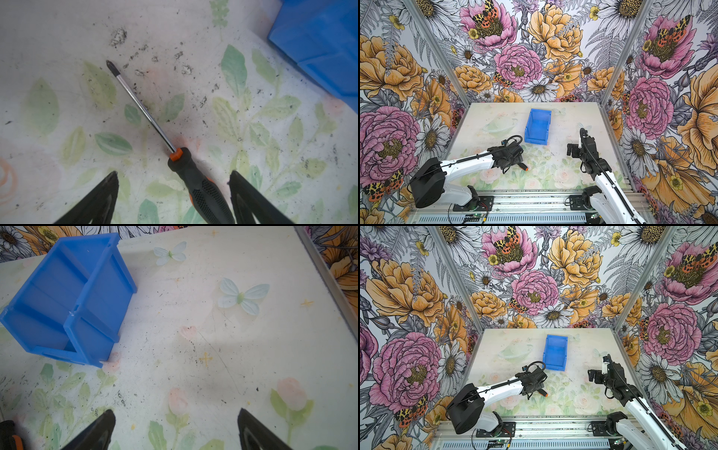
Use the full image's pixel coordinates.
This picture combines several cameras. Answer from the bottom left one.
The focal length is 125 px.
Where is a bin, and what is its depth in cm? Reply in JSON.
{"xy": [64, 294], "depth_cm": 29.3}
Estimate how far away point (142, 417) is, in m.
0.22
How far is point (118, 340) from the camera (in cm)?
28.7
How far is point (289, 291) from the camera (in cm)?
26.8
